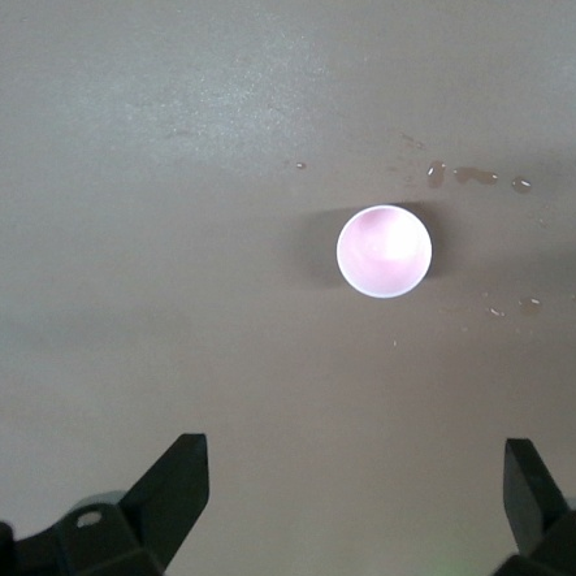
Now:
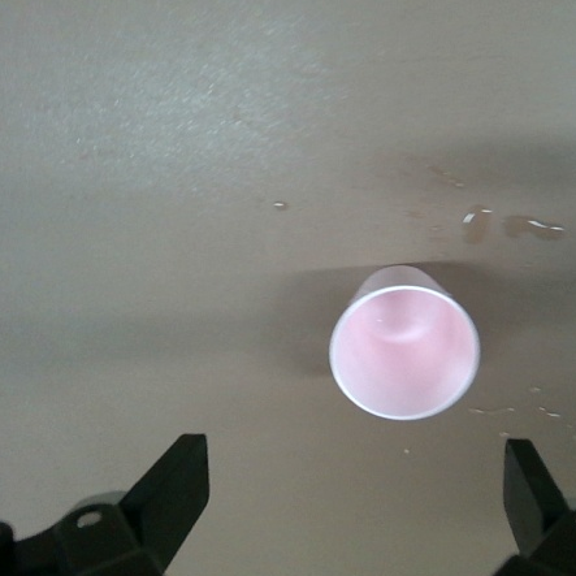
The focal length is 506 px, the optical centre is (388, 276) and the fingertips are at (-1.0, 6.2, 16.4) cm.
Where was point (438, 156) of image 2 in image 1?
[409, 128]
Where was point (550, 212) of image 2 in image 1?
[488, 164]
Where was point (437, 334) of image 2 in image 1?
[407, 246]
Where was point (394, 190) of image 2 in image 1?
[379, 152]
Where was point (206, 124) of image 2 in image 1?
[249, 111]
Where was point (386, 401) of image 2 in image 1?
[372, 286]
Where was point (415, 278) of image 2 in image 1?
[390, 206]
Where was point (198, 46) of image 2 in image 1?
[243, 59]
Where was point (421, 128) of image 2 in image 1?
[396, 109]
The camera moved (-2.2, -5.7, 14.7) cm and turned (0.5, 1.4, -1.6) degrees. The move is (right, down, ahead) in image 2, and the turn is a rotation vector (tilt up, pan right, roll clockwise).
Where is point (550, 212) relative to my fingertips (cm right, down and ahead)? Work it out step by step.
Match in image 1: (488, 164)
Lens distortion: small
With the camera's turn undone = (488, 164) rotated by (-0.5, -1.4, 1.6) degrees = (478, 172)
Shift in x = 478 - 550 = -72 px
Pixels from centre = 478 - 388 = 90 px
Depth = (focal length * move right - pixels from centre * move ahead) / shift = (506 * (-2.2) - 90 * 14.7) / (-72) = (-1113.2 - 1323) / (-72) = -2436.2 / (-72) = 33.8 cm
Right of the camera = (x - centre x) * depth / focal length = (550 - 388) * 33.8 / 506 = 10.8 cm
Down from the camera = (y - centre y) * depth / focal length = (212 - 276) * 33.8 / 506 = -4.3 cm
From the fingertips = (right, down, depth) - fingertips = (10.8, -4.3, 33.8) - (-1.0, 6.2, 16.4) = (11.8, -10.5, 17.4) cm
Between the fingers? no
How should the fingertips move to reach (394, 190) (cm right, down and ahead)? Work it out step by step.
Match in image 1: (379, 152)
Lens distortion: small
With the camera's turn undone = (379, 152) rotated by (-0.5, -1.4, 1.6) degrees = (370, 156)
Shift in y = 156 - 190 = -34 px
Pixels from centre = 156 - 276 = -120 px
Depth = (focal length * move down - pixels from centre * move ahead) / shift = (506 * (-5.7) - (-120) * 14.7) / (-34) = (-2884.2 - (-1764)) / (-34) = -1120.2 / (-34) = 32.9 cm
Right of the camera = (x - centre x) * depth / focal length = (394 - 388) * 32.9 / 506 = 0.4 cm
Down from the camera = (y - centre y) * depth / focal length = (190 - 276) * 32.9 / 506 = -5.6 cm
From the fingertips = (right, down, depth) - fingertips = (0.4, -5.6, 32.9) - (-1.0, 6.2, 16.4) = (1.4, -11.8, 16.5) cm
Between the fingers? no
